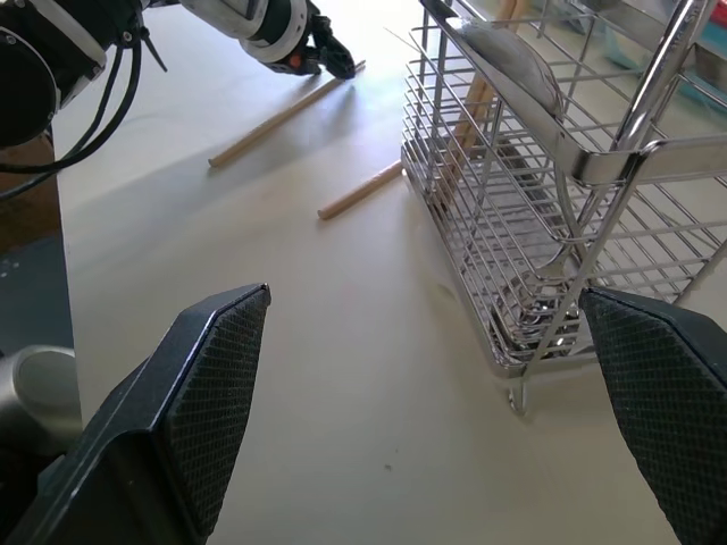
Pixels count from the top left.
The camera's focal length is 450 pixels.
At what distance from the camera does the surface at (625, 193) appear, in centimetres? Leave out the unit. 14.0
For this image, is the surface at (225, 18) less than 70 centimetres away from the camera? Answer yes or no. yes
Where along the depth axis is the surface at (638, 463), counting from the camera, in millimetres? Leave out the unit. 81
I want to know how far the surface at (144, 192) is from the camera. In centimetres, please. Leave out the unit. 35.8
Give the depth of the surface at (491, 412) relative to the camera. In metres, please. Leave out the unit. 0.224
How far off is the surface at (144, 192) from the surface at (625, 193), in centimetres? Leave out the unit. 33.8
